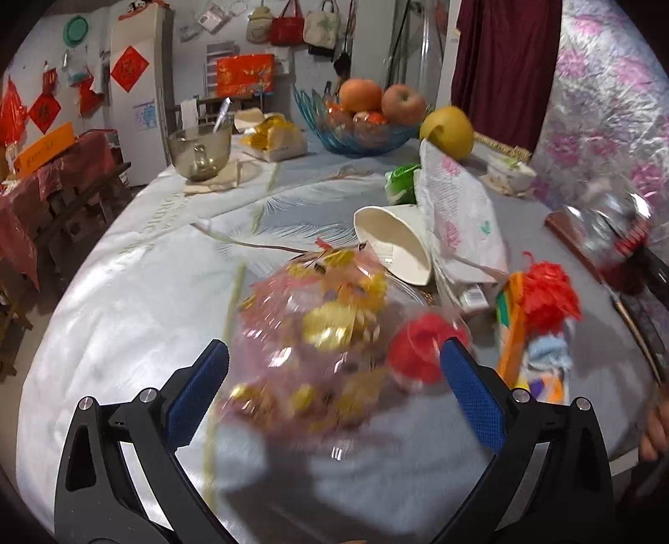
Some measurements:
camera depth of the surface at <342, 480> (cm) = 9.8
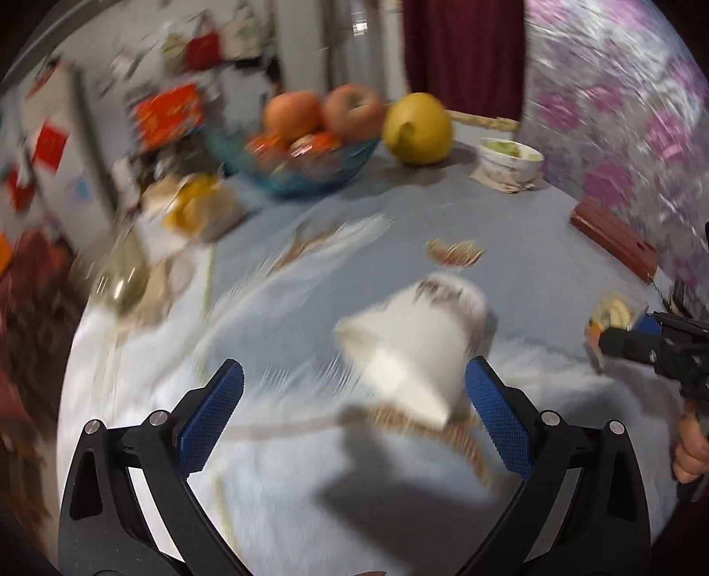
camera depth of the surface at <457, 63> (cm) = 58.3
